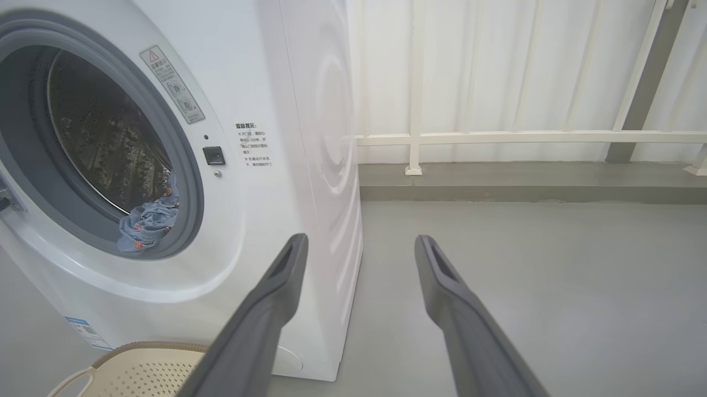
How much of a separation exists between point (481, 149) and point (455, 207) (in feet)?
1.193

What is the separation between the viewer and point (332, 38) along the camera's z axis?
0.428 m

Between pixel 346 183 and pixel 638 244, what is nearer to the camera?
pixel 346 183

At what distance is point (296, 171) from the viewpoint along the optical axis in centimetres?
31.7

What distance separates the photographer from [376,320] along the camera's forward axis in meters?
0.660

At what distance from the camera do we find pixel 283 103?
0.279 m

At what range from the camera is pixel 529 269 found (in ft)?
2.511

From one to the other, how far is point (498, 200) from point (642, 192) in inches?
20.72

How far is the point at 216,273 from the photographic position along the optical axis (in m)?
0.423

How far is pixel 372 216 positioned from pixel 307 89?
798mm

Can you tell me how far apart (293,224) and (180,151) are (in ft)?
0.527

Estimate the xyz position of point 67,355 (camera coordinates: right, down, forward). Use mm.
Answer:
(-706, 341, 629)

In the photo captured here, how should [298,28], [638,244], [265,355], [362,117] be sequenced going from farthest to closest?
[362,117]
[638,244]
[298,28]
[265,355]

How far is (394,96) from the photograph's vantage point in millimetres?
1135

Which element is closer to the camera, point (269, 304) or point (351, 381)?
point (269, 304)

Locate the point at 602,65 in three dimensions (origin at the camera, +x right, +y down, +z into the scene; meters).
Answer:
(0.927, -0.566, 0.964)

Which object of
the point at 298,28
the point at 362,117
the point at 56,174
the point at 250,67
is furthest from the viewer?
the point at 362,117

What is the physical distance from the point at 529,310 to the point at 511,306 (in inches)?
1.57

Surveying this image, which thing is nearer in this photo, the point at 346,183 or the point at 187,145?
the point at 187,145

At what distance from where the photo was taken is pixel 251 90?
26.0cm

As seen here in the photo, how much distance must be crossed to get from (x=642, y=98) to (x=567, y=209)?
1.647ft

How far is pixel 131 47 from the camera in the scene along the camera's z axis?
273mm

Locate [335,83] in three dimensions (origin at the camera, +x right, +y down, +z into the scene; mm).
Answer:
(-31, -229, 460)
